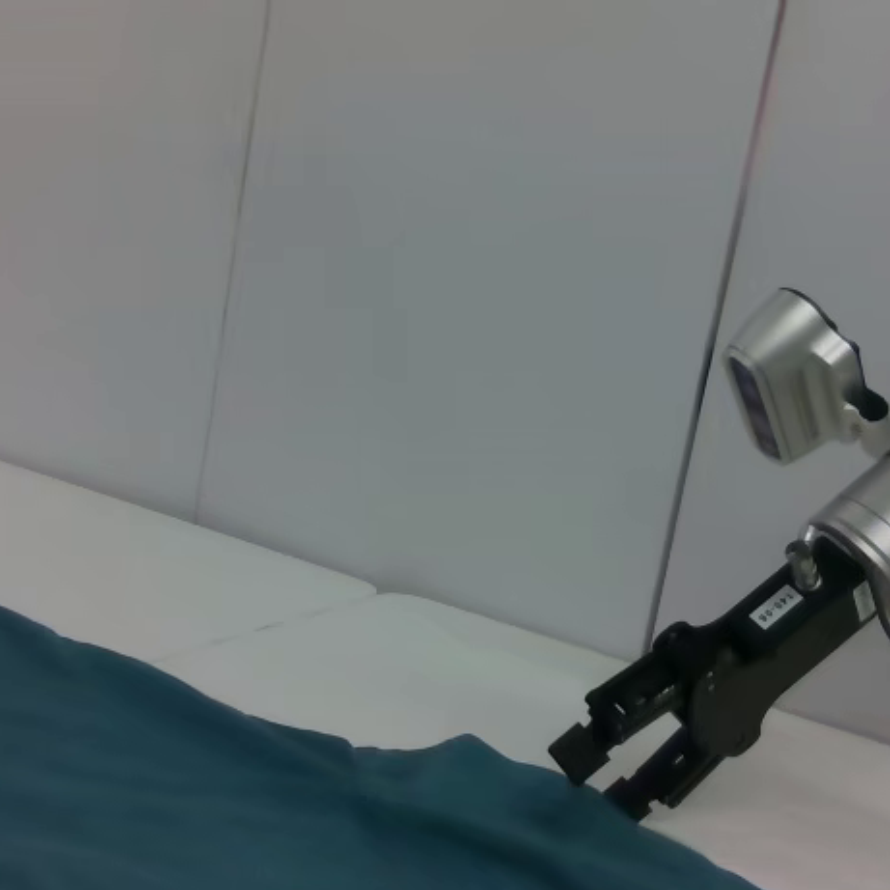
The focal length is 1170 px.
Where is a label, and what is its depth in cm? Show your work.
Location: (784, 599)
Endpoints: (757, 622), (796, 590)
Apparent size = √((796 − 757)² + (622 − 590)²) = 50 px
True size ≈ 2.3 cm
Depth = focal length × true size ÷ apparent size = 1170 × 2.3 ÷ 50 = 53.8 cm
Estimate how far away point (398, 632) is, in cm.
77.6
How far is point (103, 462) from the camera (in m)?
1.03
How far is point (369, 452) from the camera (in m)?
0.90
